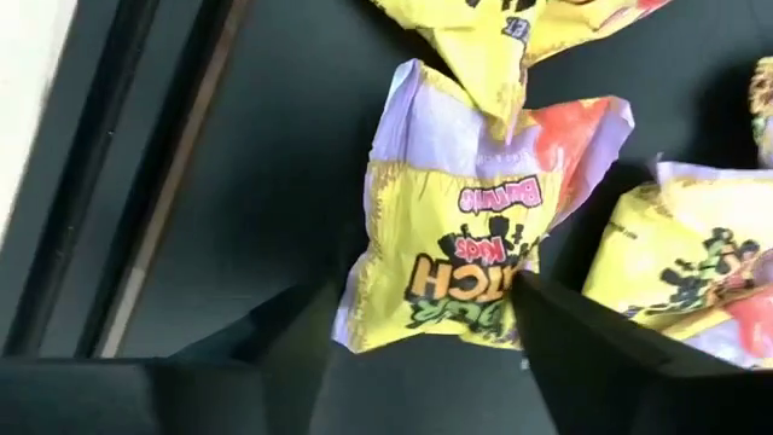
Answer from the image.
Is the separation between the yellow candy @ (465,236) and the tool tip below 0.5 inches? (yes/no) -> No
